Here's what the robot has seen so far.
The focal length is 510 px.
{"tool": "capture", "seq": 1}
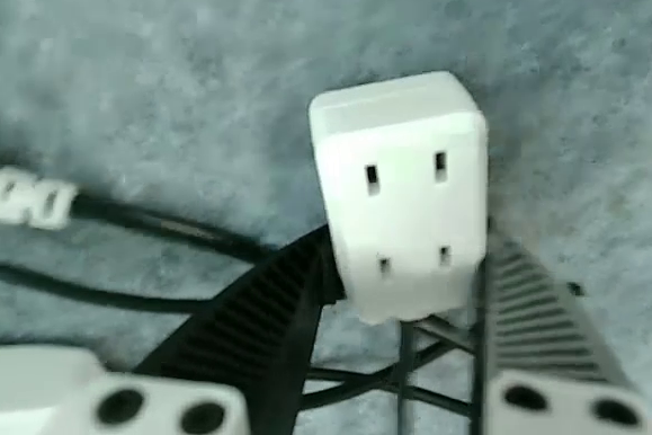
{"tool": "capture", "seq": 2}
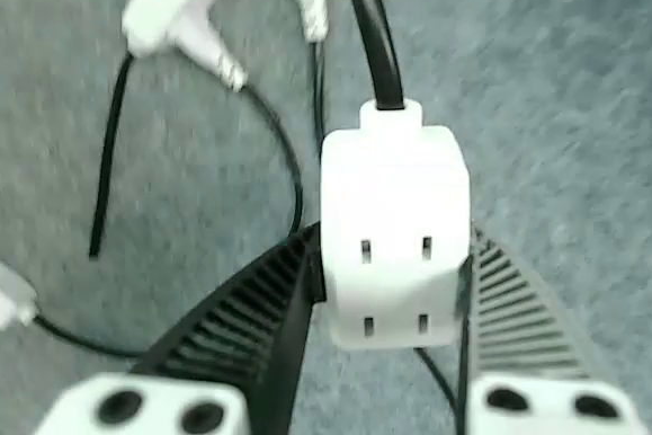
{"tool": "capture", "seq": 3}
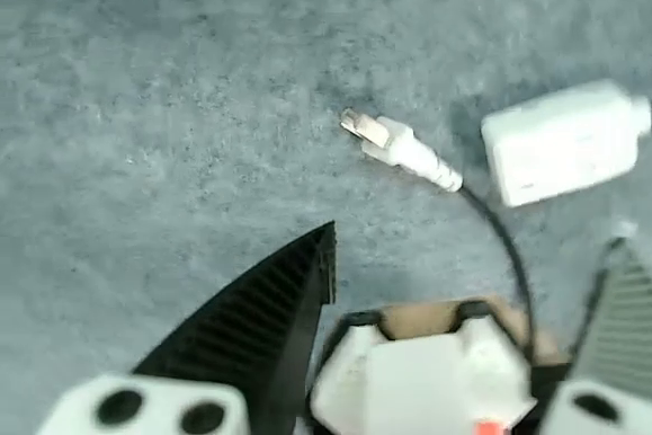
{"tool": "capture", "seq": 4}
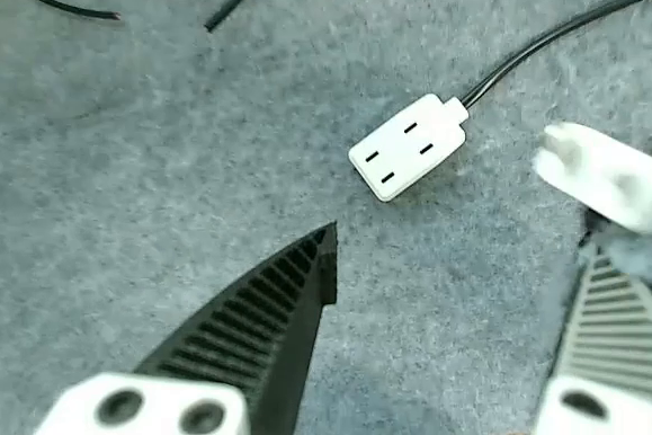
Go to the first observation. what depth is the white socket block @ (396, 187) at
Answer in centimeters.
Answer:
9
